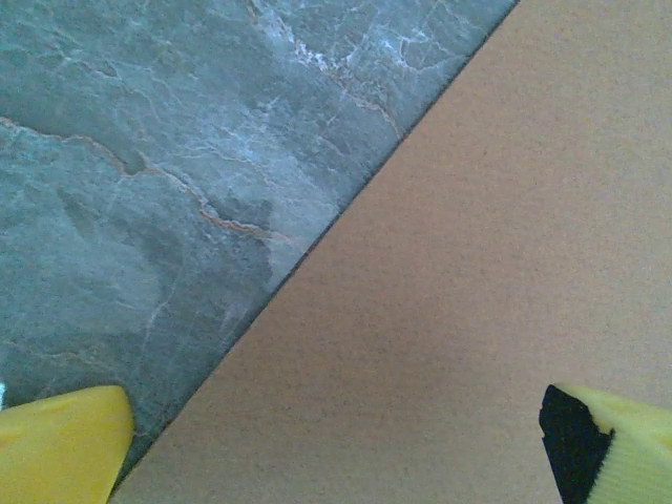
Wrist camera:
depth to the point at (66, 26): 92 millimeters
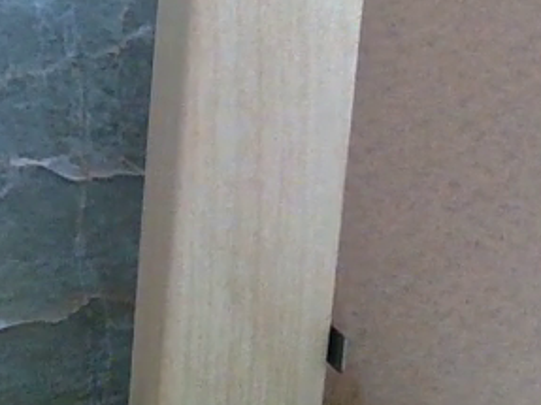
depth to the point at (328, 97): 88 millimeters
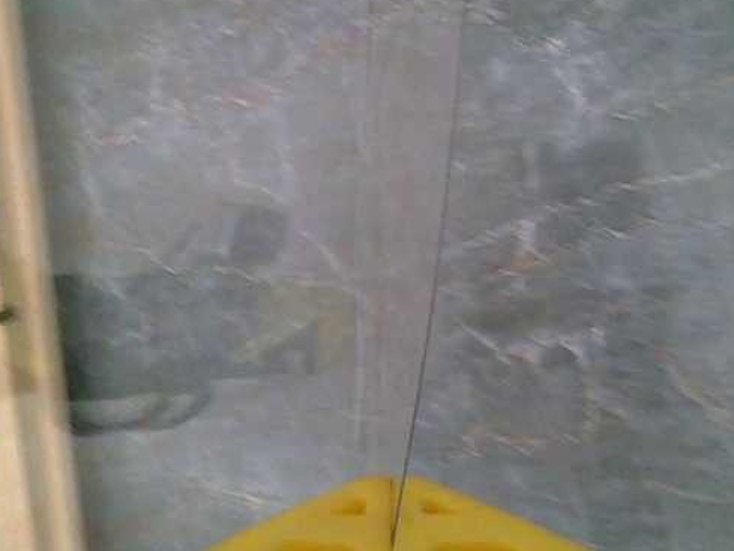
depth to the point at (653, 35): 132 millimeters
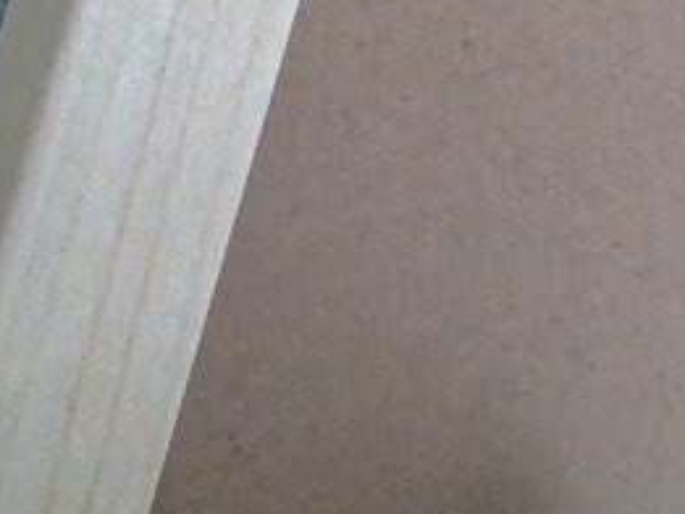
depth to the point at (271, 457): 118 millimeters
